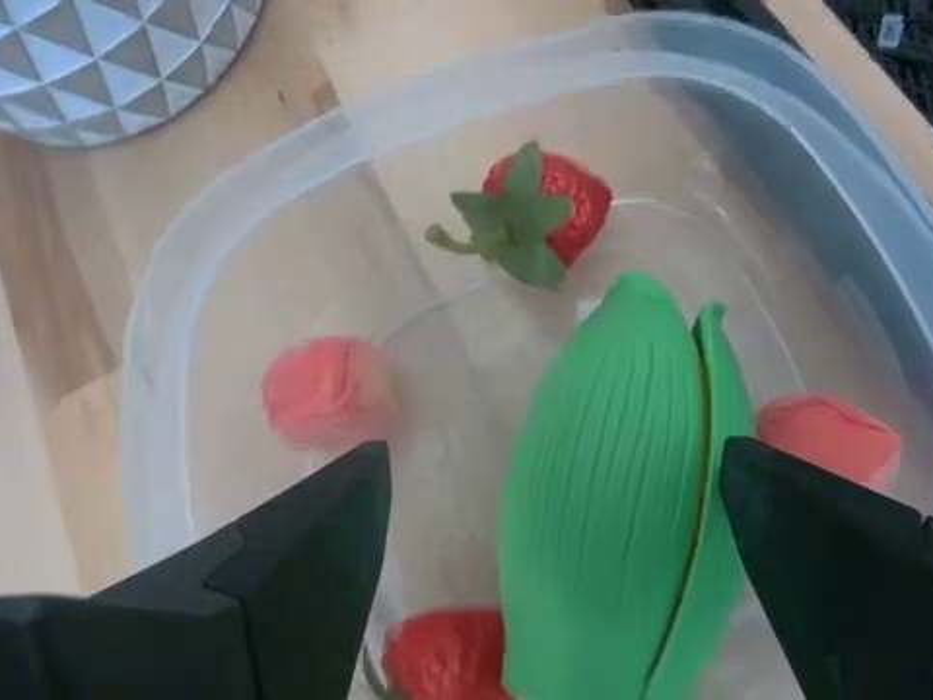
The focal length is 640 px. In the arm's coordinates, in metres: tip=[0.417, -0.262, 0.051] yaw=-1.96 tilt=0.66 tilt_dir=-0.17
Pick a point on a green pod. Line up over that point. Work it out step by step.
Green pod: at (622, 485)
Where the gripper would land: (561, 466)
Gap right in the picture ≈ 0.011 m
Gap up in the picture ≈ -0.004 m
Picture right, in the arm's axes = (cos(yaw), sin(yaw)) = (cos(-1.96), sin(-1.96)) = (-0.379, -0.925)
Picture up, in the arm's axes = (-sin(yaw), cos(yaw)) = (0.925, -0.379)
Move = gap right · picture right + gap up · picture up = 0.011 · (-0.379, -0.925) + (-0.004) · (0.925, -0.379) = (-0.008, -0.009) m
Target = tip + move = (0.417, -0.262) + (-0.008, -0.009) = (0.409, -0.271) m
Distance to move = √((-0.008)² + (-0.009)²) = 0.012 m
Already lined up (within 0.02 m)? 0.012 < 0.02, so yes
